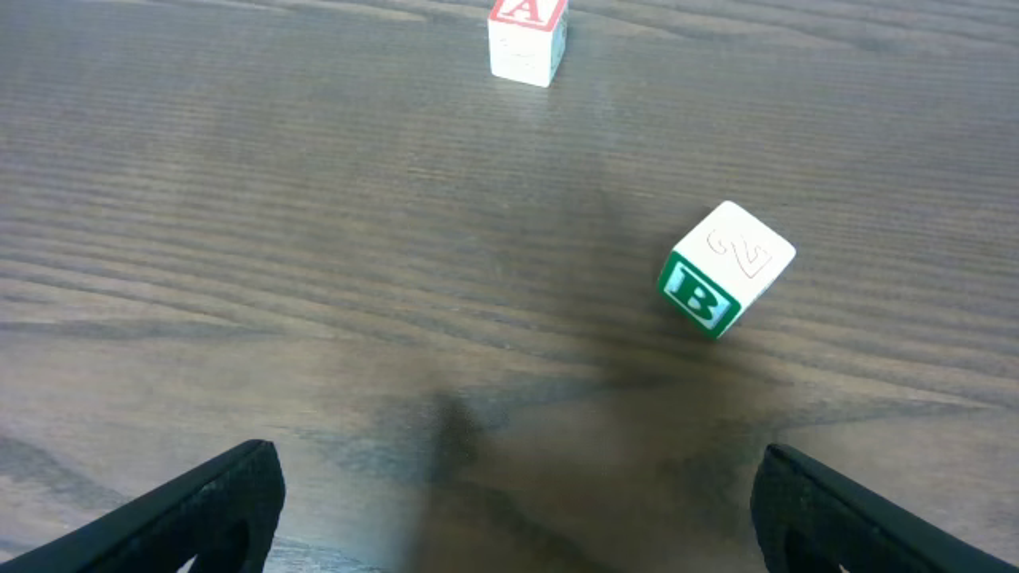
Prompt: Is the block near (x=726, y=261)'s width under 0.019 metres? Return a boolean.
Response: False

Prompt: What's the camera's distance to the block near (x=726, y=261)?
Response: 17.1 centimetres.

